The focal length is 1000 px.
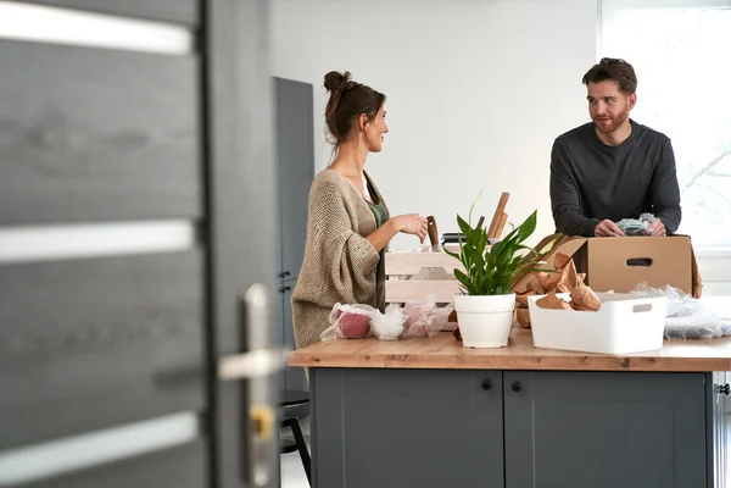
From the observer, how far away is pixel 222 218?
55.3 inches

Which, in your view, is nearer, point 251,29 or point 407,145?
point 251,29

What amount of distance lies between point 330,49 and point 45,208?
5679 millimetres

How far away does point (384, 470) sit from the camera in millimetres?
2688

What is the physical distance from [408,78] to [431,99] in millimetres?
208

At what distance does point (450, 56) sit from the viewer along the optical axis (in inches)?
260

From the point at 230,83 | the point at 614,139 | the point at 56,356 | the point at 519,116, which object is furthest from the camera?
the point at 519,116

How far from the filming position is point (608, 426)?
257 cm

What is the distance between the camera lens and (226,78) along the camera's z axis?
1.42 metres

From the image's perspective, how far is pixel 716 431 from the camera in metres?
2.61

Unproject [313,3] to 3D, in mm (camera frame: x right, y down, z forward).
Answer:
(-350, -1625, 6738)

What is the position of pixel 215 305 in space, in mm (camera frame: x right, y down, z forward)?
(-210, 86, 1395)

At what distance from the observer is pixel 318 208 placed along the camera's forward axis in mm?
3371

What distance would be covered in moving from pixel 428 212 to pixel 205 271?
17.4 ft

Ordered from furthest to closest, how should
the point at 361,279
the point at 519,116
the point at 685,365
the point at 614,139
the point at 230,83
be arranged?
the point at 519,116 > the point at 614,139 > the point at 361,279 > the point at 685,365 > the point at 230,83

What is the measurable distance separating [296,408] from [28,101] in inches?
193

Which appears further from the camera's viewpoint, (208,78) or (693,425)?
(693,425)

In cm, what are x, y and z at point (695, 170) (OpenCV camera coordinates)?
(214, -48, 648)

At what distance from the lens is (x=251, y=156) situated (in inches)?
57.4

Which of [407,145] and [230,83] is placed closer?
[230,83]

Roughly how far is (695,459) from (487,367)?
56 centimetres

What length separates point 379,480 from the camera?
269 cm

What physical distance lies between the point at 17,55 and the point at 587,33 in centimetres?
568
